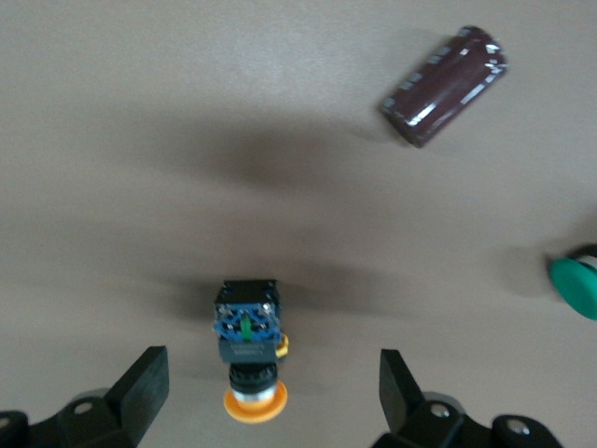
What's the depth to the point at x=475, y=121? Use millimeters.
The point at x=475, y=121 sits about 192 millimeters away.

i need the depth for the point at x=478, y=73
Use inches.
6.3 inches, roughly.

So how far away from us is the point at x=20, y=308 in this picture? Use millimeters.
The point at x=20, y=308 sits about 225 millimeters away.

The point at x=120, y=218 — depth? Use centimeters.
Looks like 20.7 centimeters.

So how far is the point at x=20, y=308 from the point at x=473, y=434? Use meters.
Approximately 0.257 meters.

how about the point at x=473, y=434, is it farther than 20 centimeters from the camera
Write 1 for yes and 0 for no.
0

